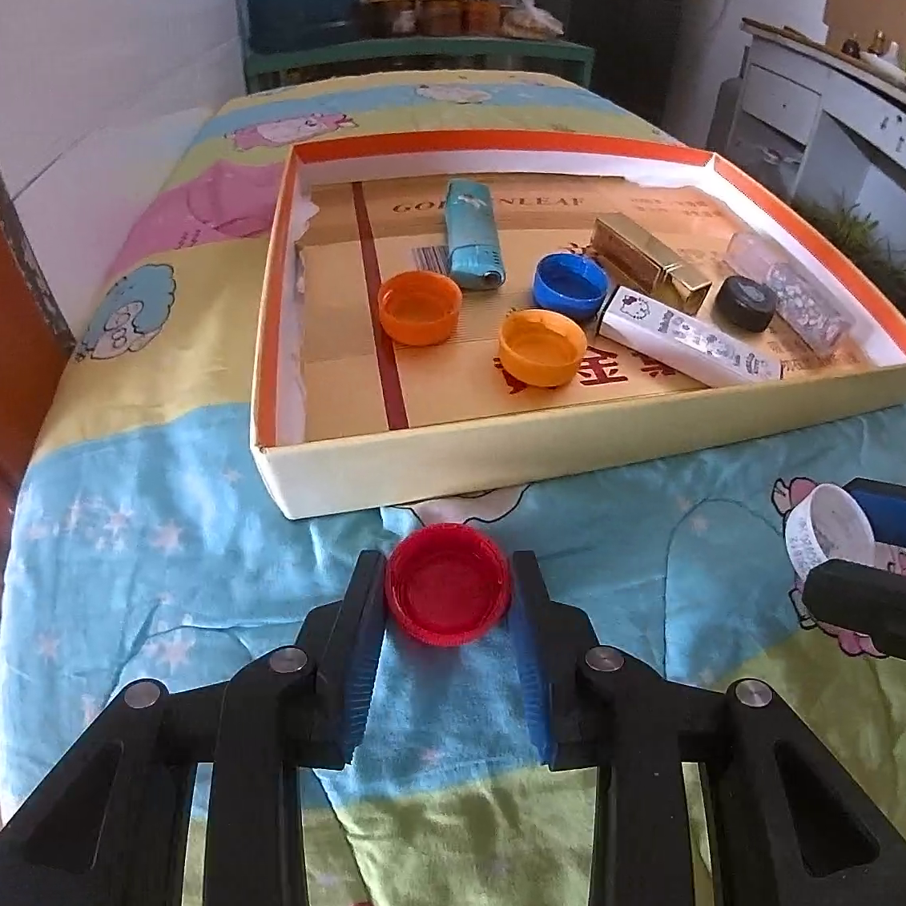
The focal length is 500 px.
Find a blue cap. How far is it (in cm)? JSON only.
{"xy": [569, 284], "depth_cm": 19.4}
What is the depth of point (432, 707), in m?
0.105
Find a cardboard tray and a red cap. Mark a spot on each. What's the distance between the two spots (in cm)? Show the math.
Cardboard tray: pixel (573, 428), depth ~ 12.4 cm
Red cap: pixel (448, 577), depth ~ 12.3 cm
Difference in the image plane ~ 4.9 cm
Depth difference = 12.4 - 12.3 = 0.1 cm
Straight-line distance = sqrt(difference in the image plane**2 + depth difference**2) = sqrt(4.9**2 + 0.1**2) = 4.9 cm
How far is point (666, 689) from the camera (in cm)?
6.8
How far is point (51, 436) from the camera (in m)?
0.150
